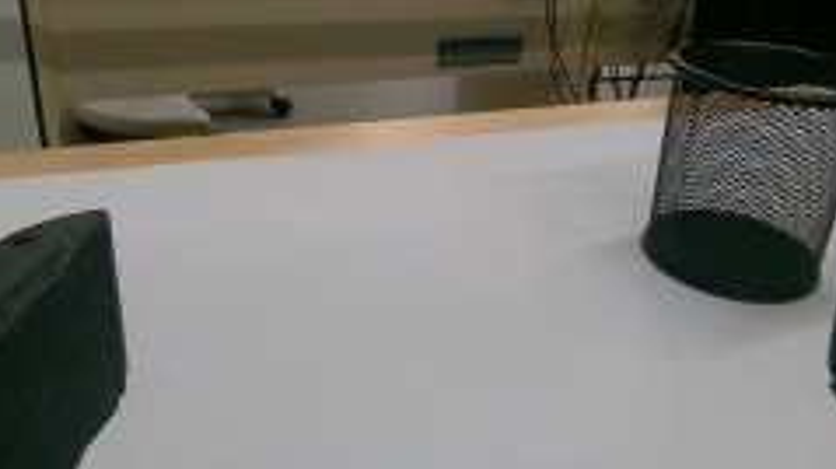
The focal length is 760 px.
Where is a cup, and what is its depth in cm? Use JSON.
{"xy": [757, 169], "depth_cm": 31.6}
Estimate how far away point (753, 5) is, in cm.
147.1
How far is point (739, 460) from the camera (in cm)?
24.9
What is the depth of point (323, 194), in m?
0.419
